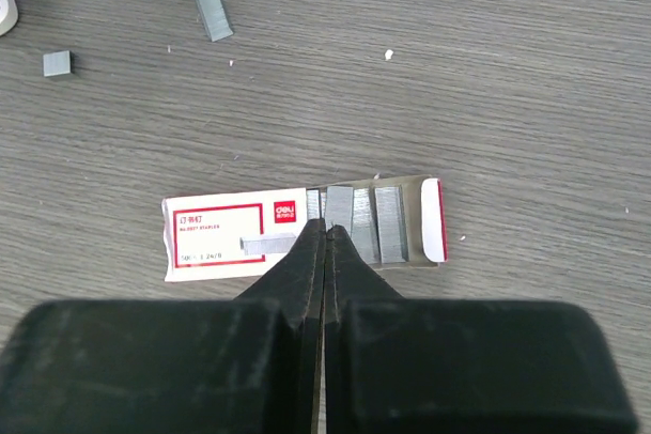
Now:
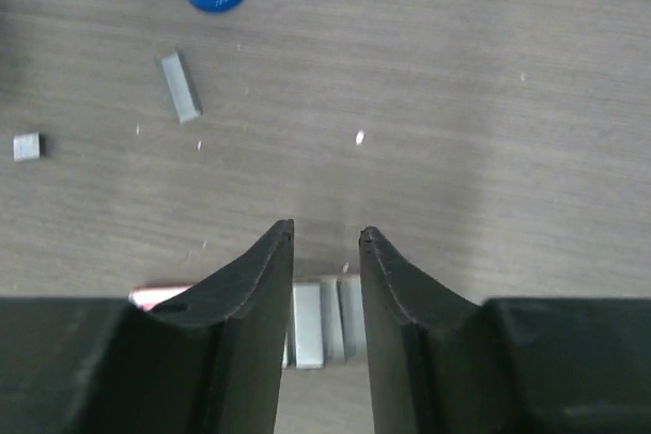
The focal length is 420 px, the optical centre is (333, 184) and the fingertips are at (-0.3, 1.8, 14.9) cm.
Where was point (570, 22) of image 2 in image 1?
out of view
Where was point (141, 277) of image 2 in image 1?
[172, 189]
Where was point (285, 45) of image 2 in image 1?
out of view
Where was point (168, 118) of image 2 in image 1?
[200, 37]
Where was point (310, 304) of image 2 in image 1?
[347, 202]
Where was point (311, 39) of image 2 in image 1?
out of view
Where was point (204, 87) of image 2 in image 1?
[236, 8]
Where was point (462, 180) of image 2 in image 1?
[488, 90]
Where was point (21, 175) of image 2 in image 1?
[50, 95]
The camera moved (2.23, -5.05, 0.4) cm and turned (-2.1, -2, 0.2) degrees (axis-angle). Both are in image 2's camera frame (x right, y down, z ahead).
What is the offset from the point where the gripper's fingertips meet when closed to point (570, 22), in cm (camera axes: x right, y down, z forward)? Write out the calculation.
Match in image 1: out of view, so can't triangulate
Depth by eye ~ 19.6 cm
Right of the camera = (x - centre x) * depth / focal length = (570 - 333) * 19.6 / 420 = 11.1 cm
Down from the camera = (y - centre y) * depth / focal length = (22 - 184) * 19.6 / 420 = -7.6 cm
From the fingertips = (right, down, depth) - fingertips = (11.1, -7.6, 19.6) - (-0.3, 1.8, 14.9) = (11.4, -9.4, 4.7) cm
Between the fingers? no
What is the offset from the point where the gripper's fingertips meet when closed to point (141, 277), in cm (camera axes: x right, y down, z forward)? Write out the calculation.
Match in image 1: (172, 189)
Lens distortion: small
Corrected for the turn = (172, 189) rotated by (2.1, 2, -0.2) degrees = (189, 174)
Parallax in y = 174 - 277 = -103 px
Pixels from centre = 174 - 184 = -10 px
Depth = (focal length * move down - pixels from centre * move ahead) / parallax = (420 * (-5.05) - (-10) * 0.4) / (-103) = (-2121 - (-4)) / (-103) = -2117 / (-103) = 20.6 cm
Right of the camera = (x - centre x) * depth / focal length = (141 - 333) * 20.6 / 420 = -9.4 cm
Down from the camera = (y - centre y) * depth / focal length = (277 - 184) * 20.6 / 420 = 4.6 cm
From the fingertips = (right, down, depth) - fingertips = (-9.4, 4.6, 20.6) - (-0.3, 1.8, 14.9) = (-9.1, 2.8, 5.7) cm
Between the fingers? no
